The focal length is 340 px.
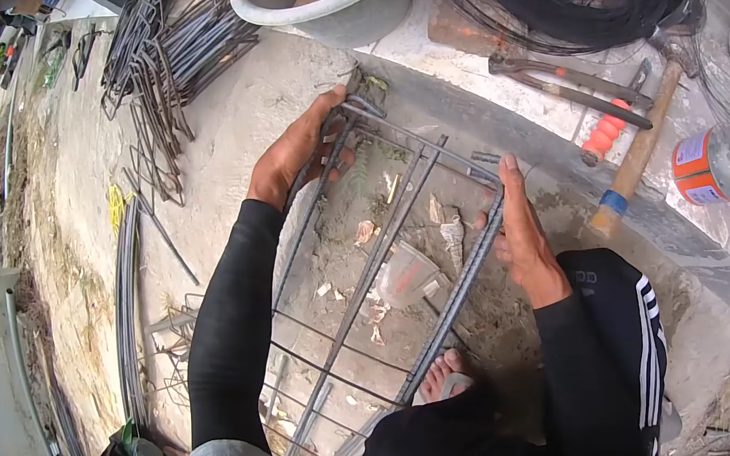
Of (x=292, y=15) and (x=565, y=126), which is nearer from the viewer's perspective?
(x=292, y=15)

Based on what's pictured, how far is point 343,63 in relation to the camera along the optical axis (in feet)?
1.535

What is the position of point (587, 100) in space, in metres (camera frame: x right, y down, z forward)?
(0.254, -0.157, 0.311)

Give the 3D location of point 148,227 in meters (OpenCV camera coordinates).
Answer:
(-0.599, -0.011, 0.784)

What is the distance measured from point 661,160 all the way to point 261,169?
1.660 feet

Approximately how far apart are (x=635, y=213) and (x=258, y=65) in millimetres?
674

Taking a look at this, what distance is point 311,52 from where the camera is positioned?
475mm

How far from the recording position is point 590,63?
33.9 centimetres

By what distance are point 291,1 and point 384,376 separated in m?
0.693

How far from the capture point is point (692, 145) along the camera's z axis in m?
0.255

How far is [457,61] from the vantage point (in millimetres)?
400

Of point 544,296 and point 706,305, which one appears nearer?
point 544,296

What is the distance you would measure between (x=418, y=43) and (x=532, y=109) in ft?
0.596

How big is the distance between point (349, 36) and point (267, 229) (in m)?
0.271

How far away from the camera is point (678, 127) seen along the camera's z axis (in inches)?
11.71

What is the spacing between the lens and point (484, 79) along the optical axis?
389mm

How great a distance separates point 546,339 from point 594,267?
0.115 metres

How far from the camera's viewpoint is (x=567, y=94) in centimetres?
32.5

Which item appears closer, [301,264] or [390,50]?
[390,50]

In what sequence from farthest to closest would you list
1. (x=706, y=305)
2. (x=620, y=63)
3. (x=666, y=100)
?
(x=706, y=305)
(x=620, y=63)
(x=666, y=100)

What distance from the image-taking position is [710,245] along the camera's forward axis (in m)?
0.291

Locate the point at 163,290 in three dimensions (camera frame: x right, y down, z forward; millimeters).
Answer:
(-572, 161, 806)

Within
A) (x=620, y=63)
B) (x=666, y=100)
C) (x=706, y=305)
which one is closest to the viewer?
(x=666, y=100)
